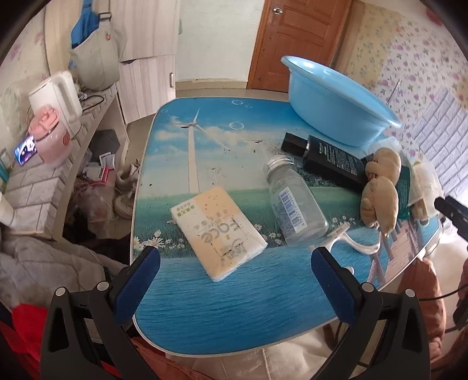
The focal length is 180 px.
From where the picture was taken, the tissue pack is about 5 inches away.
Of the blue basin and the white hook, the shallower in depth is the white hook.
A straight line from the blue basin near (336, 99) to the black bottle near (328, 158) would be 4 inches long.
